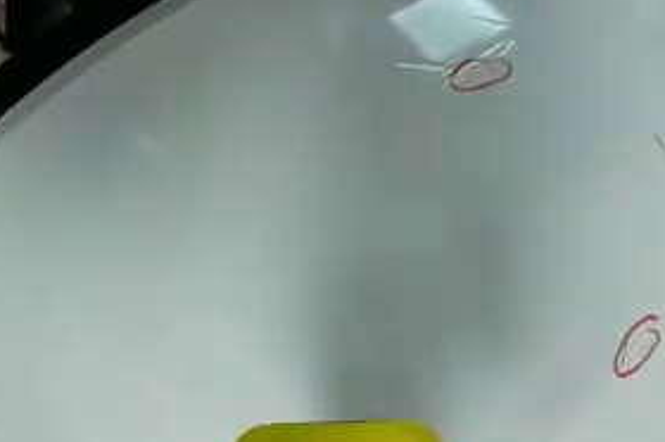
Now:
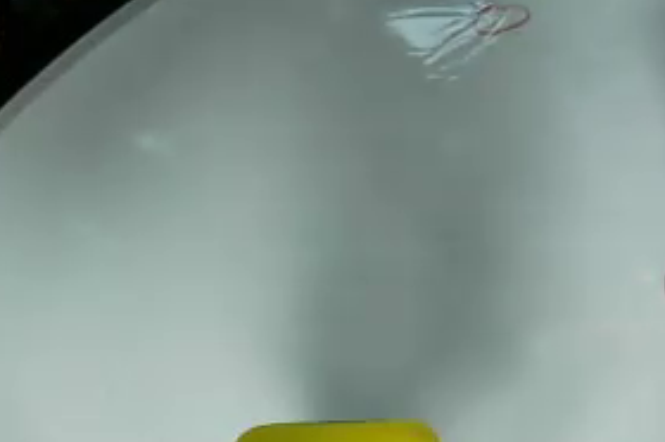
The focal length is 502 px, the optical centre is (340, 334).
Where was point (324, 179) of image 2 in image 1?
[311, 217]
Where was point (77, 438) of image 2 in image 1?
out of view
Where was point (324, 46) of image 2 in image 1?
[324, 75]
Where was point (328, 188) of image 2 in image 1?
[315, 227]
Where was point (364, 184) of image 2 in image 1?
[352, 225]
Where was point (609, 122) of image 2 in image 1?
[609, 175]
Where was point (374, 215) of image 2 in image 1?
[358, 258]
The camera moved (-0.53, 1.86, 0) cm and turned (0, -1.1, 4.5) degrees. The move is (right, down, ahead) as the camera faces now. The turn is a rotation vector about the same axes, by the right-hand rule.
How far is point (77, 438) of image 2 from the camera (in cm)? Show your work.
Same point in image 1: out of view, so can't triangulate
Estimated depth ≈ 20.8 cm
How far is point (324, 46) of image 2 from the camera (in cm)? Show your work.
Same point in image 1: (324, 75)
Lens distortion: too large to triangulate
Estimated depth ≈ 22.4 cm
